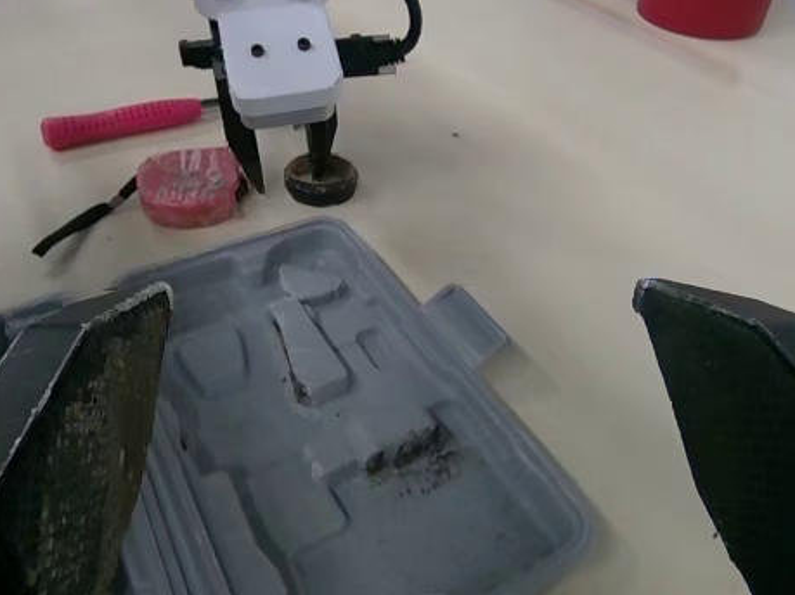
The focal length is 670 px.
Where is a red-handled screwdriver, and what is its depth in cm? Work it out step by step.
Pixel: (64, 132)
Edge pixels: (42, 136), (203, 111)
Span in the image = √((203 - 42)² + (136 - 111)²) = 163 px
True span ≈ 10.3 cm
Distance from the camera = focal length × true span / span in the image = 670 × 10.3 / 163 = 42.3 cm
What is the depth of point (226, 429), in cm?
25.7
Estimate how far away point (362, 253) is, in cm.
32.3
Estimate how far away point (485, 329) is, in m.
0.276
